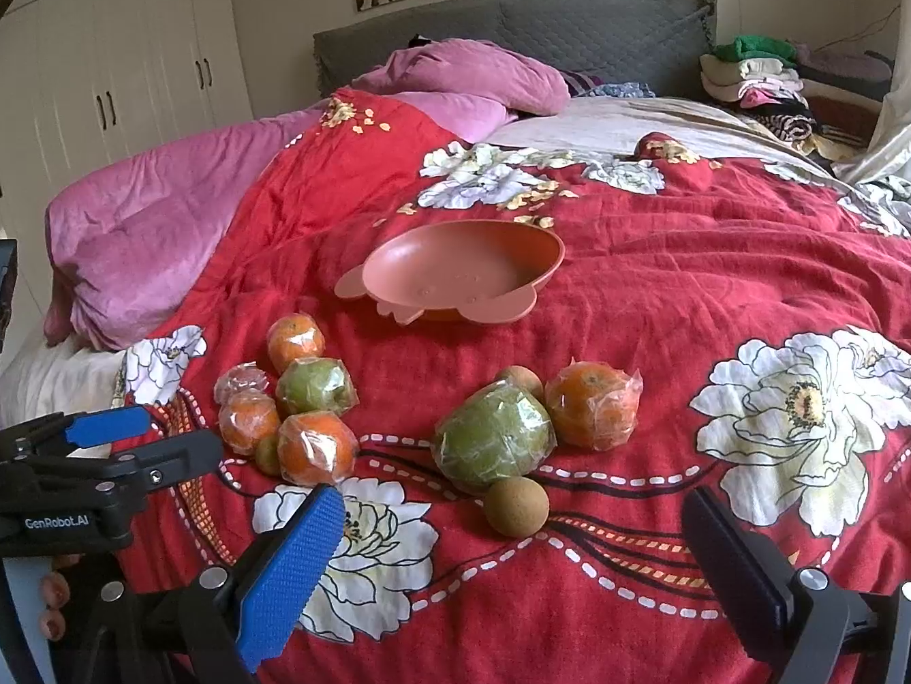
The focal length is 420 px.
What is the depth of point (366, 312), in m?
0.283
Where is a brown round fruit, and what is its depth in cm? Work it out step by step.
Position in the image: (516, 504)
Edge pixels: (515, 477), (515, 539)
Apparent size = 539 - 477 = 62 px
Real size: about 2.5 cm
Distance = focal length * real size / apparent size = 420 * 2.5 / 62 = 16.9 cm
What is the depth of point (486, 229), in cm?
34.1
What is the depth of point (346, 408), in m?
0.226
